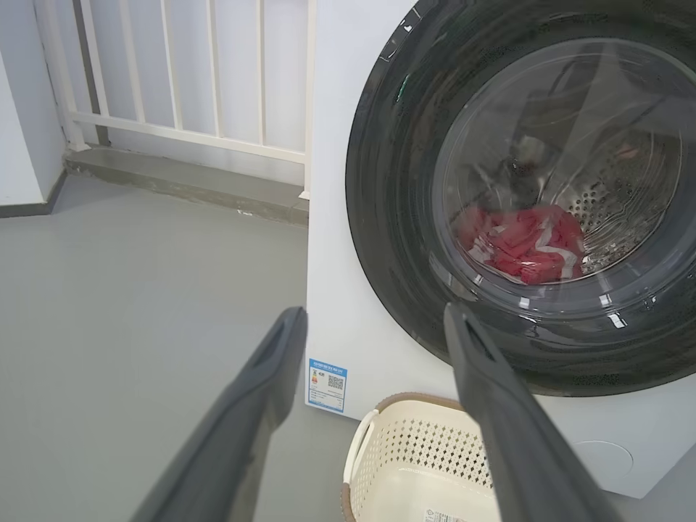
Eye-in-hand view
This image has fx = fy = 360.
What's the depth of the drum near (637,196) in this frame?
35.5 cm
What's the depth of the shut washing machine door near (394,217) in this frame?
38.7 cm
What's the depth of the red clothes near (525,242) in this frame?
47.0 cm
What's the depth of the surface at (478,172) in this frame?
41.0 cm
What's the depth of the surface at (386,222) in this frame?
38.8 cm
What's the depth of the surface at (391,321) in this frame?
47.5 cm
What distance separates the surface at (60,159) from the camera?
130.2 cm
